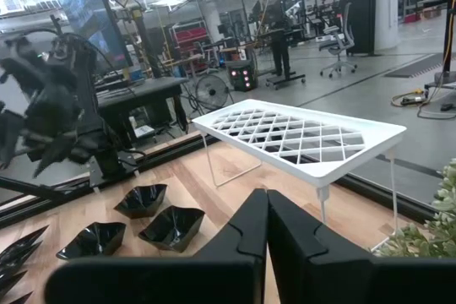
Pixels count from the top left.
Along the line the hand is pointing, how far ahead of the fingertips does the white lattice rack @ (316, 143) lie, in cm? around 23.1 cm
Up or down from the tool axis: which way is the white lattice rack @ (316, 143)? down
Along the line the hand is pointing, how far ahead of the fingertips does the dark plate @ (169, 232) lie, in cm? around 28.9 cm
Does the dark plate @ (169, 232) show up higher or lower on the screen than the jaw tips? lower
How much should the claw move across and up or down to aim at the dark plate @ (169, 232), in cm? left by 13.1 cm / down by 23.4 cm
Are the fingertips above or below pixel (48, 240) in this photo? above
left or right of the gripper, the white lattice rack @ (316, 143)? right
